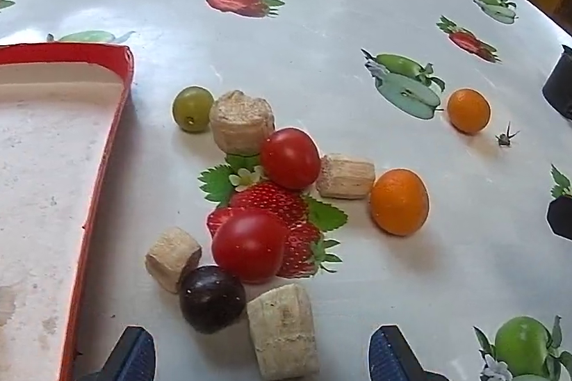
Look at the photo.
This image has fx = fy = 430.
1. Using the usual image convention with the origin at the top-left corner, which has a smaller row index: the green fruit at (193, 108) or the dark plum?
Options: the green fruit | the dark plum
the green fruit
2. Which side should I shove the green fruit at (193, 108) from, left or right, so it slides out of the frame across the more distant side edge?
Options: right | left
left
